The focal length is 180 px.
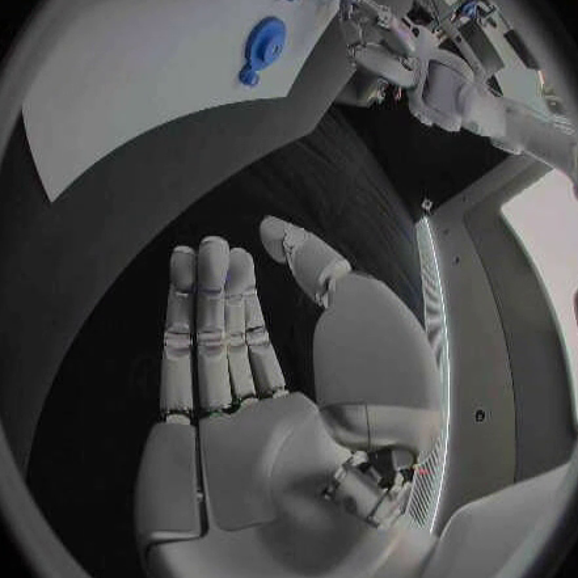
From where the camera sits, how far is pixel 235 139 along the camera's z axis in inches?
10.73

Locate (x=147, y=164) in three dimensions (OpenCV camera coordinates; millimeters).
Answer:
(-158, -112, 141)

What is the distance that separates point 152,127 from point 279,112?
31.0 centimetres

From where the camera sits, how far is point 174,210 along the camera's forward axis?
0.26 metres

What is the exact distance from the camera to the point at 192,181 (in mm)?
248

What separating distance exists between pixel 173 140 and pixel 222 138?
10.5cm

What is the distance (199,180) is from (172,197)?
6.2cm

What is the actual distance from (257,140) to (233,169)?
0.260ft

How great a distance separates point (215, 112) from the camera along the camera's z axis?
0.584 feet

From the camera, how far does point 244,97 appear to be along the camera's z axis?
0.20 meters

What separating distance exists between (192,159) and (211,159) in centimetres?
5.3

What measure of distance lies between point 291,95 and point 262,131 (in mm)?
95

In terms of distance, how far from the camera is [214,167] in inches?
11.14

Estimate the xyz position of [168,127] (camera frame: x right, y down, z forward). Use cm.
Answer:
(-12.9, -13.9, 13.3)

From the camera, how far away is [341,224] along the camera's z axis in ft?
3.68

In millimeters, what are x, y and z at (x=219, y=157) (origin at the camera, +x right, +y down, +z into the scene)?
(-127, -193, 276)

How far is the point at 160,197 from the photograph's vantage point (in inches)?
7.89

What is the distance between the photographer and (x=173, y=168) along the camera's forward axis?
7.39 inches
